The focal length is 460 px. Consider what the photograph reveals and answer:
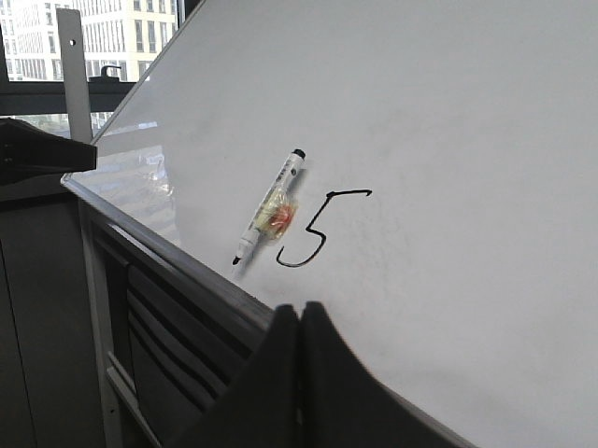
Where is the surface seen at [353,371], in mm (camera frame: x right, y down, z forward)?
(9, 28, 81)

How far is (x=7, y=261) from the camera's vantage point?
0.931 m

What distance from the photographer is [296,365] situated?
0.282 ft

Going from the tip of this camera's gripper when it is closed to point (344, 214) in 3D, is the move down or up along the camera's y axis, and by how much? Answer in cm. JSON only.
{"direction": "up", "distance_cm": 3.2}

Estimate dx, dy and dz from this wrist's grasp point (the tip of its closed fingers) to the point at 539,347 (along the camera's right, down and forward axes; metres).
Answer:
(0.138, 0.046, 0.152)

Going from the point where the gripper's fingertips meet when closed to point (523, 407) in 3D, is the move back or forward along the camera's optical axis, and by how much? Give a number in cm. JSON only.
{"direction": "forward", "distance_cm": 14.2}

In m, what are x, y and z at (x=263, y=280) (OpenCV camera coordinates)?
(-0.038, 0.063, 0.434)

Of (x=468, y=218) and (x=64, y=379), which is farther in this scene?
(x=64, y=379)

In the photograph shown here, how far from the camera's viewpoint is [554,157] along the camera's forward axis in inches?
12.73

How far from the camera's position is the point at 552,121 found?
1.109ft

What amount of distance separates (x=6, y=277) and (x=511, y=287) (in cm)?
98.0

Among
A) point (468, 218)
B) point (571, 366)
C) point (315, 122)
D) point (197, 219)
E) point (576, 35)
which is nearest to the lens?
point (571, 366)

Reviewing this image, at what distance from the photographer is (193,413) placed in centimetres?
57.0

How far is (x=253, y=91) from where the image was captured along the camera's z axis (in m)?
0.629

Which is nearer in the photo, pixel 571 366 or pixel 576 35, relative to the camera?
pixel 571 366

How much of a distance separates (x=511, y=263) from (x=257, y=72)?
1.526 feet

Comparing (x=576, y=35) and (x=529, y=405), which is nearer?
(x=529, y=405)

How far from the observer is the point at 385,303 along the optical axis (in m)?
0.344

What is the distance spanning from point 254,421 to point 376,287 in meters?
0.298

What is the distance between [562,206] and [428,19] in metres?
0.272

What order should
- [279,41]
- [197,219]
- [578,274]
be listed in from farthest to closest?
1. [279,41]
2. [197,219]
3. [578,274]

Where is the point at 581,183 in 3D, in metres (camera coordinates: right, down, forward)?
(0.183, -0.020, 0.303)

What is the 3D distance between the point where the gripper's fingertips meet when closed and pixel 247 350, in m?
0.323

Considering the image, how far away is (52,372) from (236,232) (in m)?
0.797

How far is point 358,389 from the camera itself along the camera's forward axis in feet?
0.247

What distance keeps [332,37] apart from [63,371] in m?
0.934

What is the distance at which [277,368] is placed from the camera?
0.082 meters
